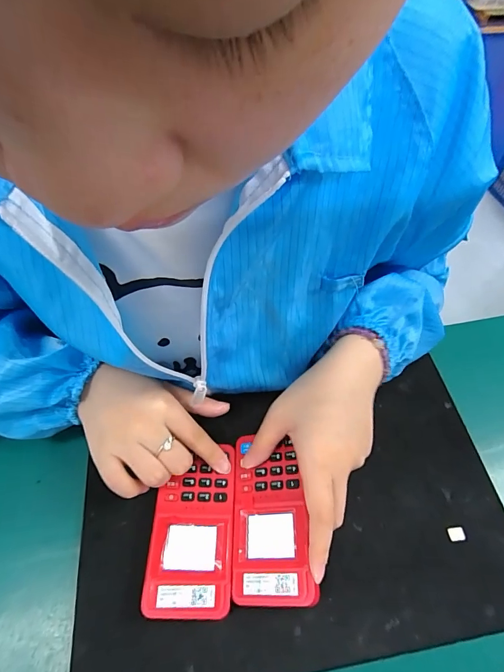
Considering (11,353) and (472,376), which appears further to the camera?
(472,376)

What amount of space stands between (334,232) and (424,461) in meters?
0.221

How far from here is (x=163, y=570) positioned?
26.2 cm

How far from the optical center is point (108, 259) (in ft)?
0.761

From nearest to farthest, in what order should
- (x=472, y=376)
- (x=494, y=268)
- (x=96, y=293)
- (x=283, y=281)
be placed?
(x=96, y=293), (x=283, y=281), (x=472, y=376), (x=494, y=268)

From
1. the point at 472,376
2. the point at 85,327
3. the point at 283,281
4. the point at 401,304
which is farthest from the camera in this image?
the point at 472,376

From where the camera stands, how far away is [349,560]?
0.291 metres

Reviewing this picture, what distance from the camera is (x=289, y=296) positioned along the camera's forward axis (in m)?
0.283

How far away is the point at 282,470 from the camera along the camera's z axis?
29.7 centimetres

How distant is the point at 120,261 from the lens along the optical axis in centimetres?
23.5

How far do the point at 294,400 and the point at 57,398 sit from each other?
186mm

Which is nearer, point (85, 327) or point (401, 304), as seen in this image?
point (85, 327)

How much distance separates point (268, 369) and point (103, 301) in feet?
0.521

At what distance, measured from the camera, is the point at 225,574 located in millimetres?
264

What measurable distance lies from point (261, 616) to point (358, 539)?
9.5cm

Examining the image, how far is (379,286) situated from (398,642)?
10.56 inches

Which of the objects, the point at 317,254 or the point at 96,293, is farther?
the point at 317,254

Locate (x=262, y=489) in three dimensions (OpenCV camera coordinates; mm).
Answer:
(8, 124, 293)

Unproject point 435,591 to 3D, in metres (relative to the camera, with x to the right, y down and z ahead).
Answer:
(0.138, 0.193, 0.276)

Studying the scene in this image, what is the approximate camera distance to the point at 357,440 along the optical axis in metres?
0.279

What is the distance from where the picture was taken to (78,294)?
236 millimetres

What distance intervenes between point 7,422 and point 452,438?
38.9 centimetres

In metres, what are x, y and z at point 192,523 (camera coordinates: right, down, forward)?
(-0.046, 0.145, 0.283)
